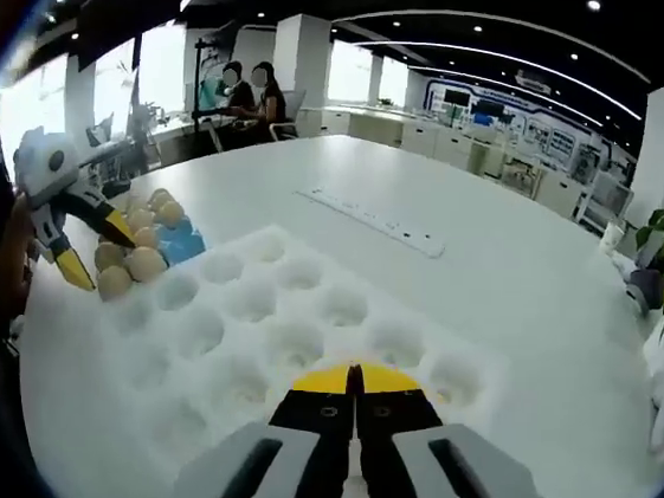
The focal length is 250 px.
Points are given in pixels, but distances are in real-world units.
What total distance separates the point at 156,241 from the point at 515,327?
40.4 cm

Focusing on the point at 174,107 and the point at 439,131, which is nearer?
the point at 439,131

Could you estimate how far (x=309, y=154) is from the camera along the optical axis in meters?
0.714

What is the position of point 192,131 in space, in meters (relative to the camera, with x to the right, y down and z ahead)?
(-1.190, -0.967, 1.694)

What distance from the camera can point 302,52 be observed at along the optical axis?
3.123m

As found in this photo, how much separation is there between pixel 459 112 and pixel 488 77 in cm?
182.6

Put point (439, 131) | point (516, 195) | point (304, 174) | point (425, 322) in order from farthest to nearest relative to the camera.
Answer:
point (439, 131) > point (516, 195) > point (304, 174) > point (425, 322)

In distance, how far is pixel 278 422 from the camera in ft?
0.220

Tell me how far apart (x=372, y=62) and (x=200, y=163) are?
6.447 meters

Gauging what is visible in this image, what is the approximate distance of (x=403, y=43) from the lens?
398.9 centimetres

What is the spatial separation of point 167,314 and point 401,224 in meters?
0.336

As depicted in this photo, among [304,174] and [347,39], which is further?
[347,39]

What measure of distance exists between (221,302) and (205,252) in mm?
73

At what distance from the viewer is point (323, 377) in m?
0.098

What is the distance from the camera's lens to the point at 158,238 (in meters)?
0.232

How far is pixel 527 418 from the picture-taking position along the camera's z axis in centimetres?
12.4

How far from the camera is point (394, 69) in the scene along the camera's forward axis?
5161mm

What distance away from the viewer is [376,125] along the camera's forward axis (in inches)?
116.63

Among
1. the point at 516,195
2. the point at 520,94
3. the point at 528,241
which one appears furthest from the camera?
the point at 520,94

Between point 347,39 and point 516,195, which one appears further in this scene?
point 347,39

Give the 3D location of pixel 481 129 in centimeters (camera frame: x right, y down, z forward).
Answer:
(148.6, -122.6, 199.6)

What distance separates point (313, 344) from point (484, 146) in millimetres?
2584

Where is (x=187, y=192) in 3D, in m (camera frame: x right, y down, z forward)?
(-0.301, -0.116, 0.447)
